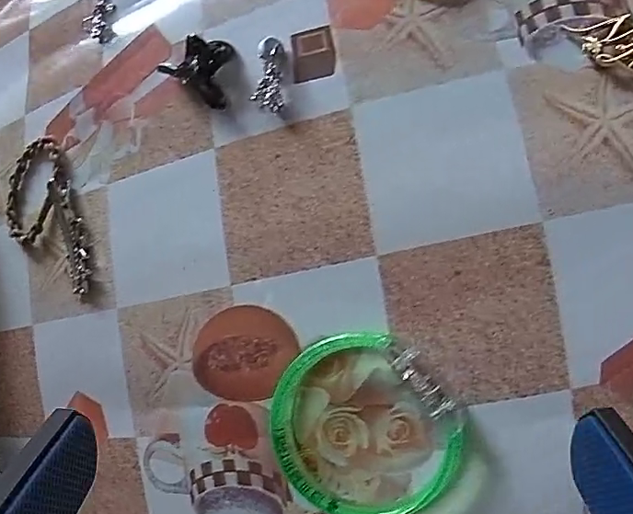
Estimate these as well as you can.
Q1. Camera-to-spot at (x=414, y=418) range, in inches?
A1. 8.4 inches

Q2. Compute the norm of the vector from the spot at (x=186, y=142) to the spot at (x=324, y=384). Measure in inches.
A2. 5.1 inches

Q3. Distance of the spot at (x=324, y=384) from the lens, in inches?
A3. 8.9 inches

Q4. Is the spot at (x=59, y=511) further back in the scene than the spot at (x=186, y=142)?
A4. nope

